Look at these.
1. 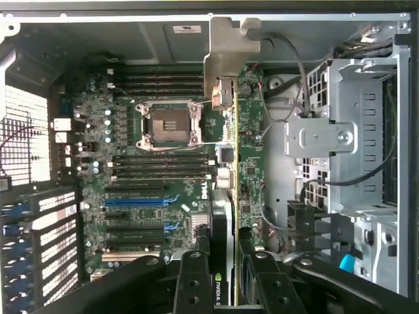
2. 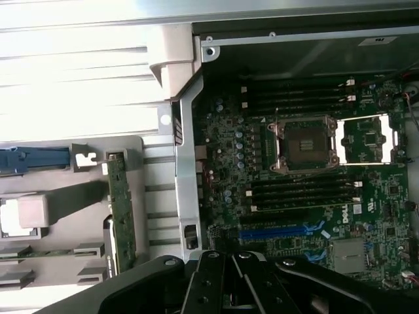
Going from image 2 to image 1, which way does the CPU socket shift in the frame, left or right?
left
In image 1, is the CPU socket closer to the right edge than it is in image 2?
no
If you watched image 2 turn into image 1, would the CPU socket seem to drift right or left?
left
